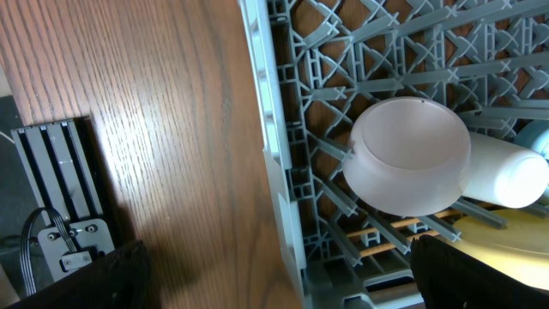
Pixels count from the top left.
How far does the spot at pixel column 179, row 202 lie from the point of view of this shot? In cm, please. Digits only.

32.0

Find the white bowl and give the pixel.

column 412, row 154

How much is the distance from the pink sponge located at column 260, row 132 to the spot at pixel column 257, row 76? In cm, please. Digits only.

Can't see any pink sponge.

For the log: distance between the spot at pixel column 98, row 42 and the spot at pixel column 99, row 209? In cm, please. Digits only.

17.0

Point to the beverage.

Can't see any beverage.

